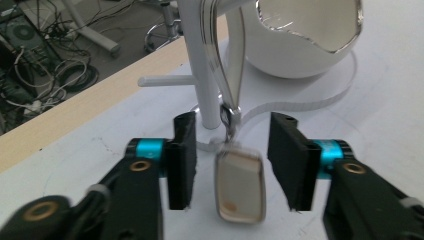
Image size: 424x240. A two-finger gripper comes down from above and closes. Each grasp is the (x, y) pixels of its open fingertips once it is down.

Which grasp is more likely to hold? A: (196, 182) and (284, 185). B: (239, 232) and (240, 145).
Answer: A

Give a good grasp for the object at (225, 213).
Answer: [[202, 188], [278, 185]]

